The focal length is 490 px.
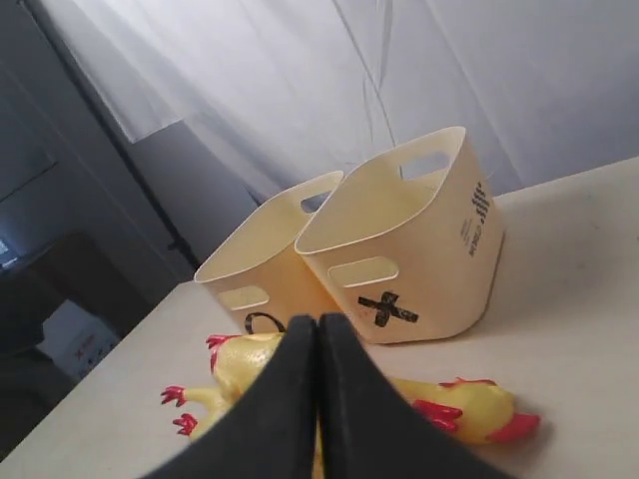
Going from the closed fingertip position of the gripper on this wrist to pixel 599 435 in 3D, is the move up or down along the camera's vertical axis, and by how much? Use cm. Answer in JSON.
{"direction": "down", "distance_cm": 11.4}

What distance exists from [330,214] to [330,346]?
0.53 meters

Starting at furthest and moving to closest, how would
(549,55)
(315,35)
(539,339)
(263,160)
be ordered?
(263,160) > (315,35) > (549,55) > (539,339)

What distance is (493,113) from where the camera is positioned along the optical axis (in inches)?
30.49

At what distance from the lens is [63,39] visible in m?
1.16

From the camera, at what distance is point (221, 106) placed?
104.1 cm

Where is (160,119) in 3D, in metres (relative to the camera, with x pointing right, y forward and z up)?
(-0.387, 1.212, 0.244)

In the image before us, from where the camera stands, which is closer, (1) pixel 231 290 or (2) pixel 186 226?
(1) pixel 231 290

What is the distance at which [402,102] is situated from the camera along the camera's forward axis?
833 mm

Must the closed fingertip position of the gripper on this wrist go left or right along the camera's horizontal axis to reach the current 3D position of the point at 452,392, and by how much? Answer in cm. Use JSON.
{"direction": "right", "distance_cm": 10.5}

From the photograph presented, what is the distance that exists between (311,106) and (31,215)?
1.76 metres

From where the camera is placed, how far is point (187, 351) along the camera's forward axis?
82.3 cm

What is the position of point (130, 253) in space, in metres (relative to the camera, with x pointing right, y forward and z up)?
(-0.770, 2.026, -0.145)

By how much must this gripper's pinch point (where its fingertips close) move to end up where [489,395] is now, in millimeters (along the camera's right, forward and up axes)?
(129, 252, -101)

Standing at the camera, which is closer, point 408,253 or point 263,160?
point 408,253

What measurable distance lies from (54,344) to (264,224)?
1.28 m

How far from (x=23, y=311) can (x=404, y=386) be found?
5.464 feet

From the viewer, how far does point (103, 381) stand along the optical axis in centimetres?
91.6

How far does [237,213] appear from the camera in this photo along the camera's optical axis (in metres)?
1.43

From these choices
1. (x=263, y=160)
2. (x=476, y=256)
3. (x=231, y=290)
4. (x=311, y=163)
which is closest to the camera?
(x=476, y=256)

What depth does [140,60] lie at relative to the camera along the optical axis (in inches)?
43.06

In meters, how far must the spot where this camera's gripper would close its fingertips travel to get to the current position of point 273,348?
0.28

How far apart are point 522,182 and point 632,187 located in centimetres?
27.0

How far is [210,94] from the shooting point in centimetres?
103.7

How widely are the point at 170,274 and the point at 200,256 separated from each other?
1.359 feet

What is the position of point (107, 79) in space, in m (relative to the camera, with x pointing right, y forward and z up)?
(-0.497, 1.170, 0.329)

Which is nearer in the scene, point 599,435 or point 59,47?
point 599,435
